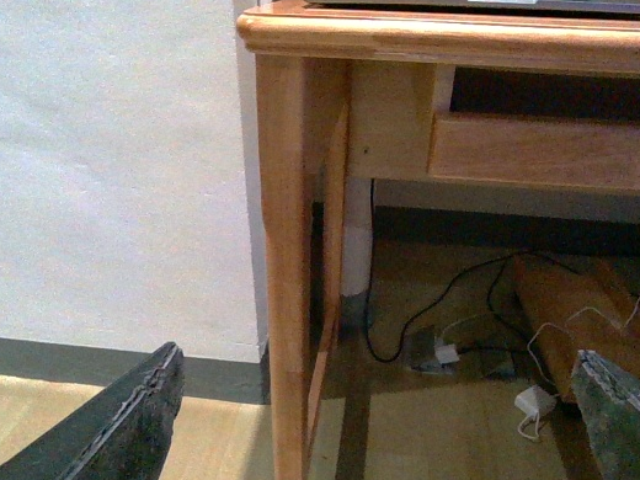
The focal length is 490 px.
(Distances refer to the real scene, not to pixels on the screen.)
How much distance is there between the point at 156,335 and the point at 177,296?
105 mm

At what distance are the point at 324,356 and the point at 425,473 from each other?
26.2cm

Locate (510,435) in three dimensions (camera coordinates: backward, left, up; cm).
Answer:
(-87.6, -35.0, -35.9)

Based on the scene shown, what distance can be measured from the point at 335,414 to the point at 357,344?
200 millimetres

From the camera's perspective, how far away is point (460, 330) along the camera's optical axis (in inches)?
44.17

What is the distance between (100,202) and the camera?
0.770 metres

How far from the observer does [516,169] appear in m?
0.365

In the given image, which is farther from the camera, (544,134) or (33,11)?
(33,11)

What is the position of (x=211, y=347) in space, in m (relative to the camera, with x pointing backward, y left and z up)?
(-0.894, 0.198, -0.197)

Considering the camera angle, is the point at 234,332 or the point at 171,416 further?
the point at 234,332

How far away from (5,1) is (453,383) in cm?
95.8

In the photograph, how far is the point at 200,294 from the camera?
2.751ft

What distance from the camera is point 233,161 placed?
710 mm

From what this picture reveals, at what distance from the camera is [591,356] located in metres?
0.093

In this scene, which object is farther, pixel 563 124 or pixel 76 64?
pixel 76 64

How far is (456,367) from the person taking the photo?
1019 mm

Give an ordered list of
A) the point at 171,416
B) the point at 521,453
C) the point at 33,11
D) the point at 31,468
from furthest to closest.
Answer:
1. the point at 521,453
2. the point at 33,11
3. the point at 171,416
4. the point at 31,468

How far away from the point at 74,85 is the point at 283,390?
19.74 inches

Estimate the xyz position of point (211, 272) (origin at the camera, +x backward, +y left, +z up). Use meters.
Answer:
(-0.812, 0.179, -0.054)

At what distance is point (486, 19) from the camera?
1.163 feet

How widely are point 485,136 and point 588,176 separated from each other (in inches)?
3.21

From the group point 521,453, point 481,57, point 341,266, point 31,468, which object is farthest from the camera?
point 341,266

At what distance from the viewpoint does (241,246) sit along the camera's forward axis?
78.1cm
